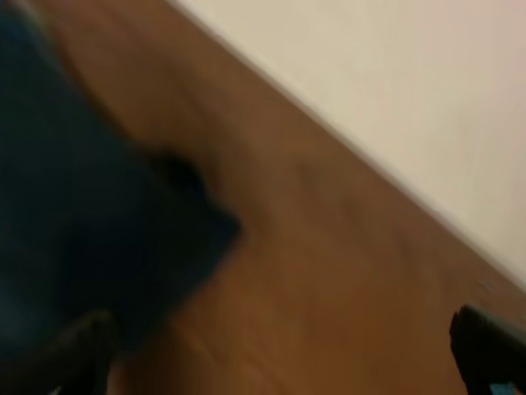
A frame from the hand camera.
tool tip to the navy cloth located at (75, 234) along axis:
190 mm
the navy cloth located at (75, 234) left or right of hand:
left
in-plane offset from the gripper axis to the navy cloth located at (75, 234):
182 mm left, then 90 mm down
